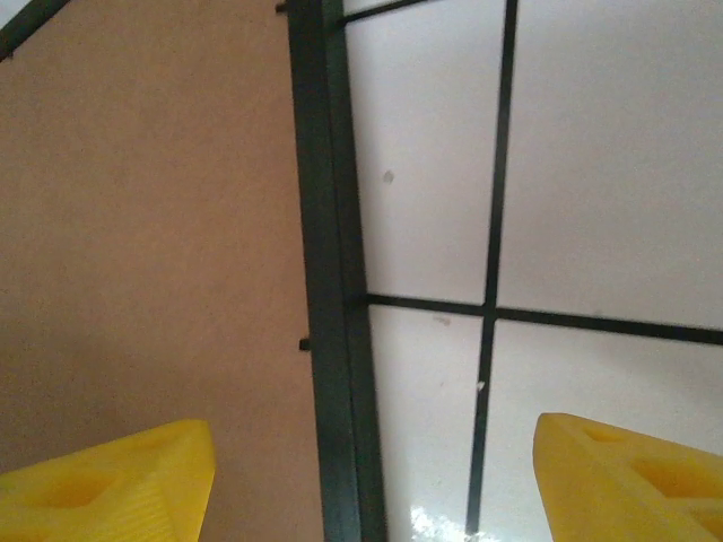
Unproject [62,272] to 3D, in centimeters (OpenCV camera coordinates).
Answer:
(-17.9, -0.2, 26.6)

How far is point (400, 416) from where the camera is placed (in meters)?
0.145

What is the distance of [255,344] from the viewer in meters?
0.179

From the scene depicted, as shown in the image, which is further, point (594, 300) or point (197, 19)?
point (197, 19)

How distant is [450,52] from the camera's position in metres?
0.139

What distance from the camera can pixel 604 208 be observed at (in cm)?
11.5

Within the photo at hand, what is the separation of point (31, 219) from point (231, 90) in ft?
0.639

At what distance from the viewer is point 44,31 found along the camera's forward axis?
0.286 m

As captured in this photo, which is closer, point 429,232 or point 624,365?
point 624,365

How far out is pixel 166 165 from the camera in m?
0.213

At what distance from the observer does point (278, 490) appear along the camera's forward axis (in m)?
0.170

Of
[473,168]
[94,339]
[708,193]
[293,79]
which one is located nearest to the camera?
[708,193]

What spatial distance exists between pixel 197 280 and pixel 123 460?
0.440 feet

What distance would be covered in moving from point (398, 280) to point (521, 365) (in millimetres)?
46

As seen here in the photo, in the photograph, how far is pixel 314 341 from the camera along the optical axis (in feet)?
0.493

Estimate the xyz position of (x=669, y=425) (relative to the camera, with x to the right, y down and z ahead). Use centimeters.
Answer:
(7.5, 3.6, 10.7)

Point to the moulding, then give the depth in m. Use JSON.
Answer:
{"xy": [329, 283], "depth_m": 0.147}

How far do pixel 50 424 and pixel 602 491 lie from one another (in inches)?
12.02
